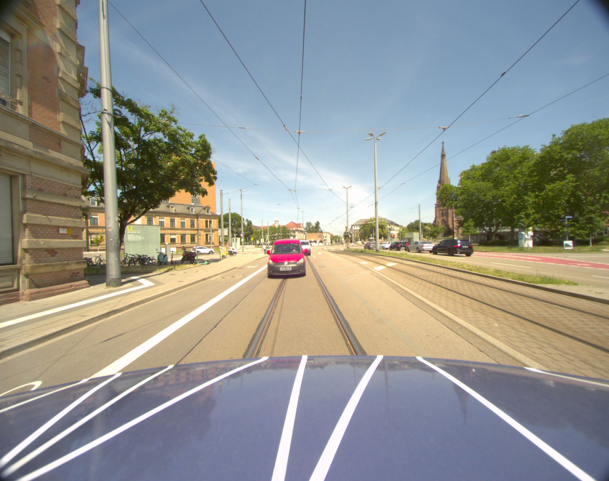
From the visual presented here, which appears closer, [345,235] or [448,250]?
[448,250]

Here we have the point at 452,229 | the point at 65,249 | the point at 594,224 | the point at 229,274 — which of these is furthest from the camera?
the point at 452,229

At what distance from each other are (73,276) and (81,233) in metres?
1.45

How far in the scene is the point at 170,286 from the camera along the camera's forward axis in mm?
8801

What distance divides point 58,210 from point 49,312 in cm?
325

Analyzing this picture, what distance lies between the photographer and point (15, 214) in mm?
5859

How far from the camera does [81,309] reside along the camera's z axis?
18.7 feet

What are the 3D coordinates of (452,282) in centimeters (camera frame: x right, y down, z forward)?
(554, 159, 830)

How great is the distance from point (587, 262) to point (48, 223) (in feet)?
95.4

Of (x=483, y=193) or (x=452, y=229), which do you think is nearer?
(x=483, y=193)

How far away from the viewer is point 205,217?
66.6 metres

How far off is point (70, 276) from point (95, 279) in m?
6.25

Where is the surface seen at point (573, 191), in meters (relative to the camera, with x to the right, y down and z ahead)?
(40.26, -7.27, 33.28)

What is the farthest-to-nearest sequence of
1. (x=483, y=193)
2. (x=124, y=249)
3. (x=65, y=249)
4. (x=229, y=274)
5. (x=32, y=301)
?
(x=124, y=249), (x=483, y=193), (x=229, y=274), (x=65, y=249), (x=32, y=301)

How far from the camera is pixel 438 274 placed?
34.0ft

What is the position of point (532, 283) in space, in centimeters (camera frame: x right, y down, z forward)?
(748, 142, 725)

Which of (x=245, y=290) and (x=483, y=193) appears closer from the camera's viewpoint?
(x=245, y=290)

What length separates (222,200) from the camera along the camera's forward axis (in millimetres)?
24162

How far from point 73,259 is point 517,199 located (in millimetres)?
53794

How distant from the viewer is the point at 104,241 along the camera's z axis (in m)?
7.54

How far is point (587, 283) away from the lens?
8.14 metres

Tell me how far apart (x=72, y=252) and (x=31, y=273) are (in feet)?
4.03

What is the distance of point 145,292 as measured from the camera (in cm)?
762
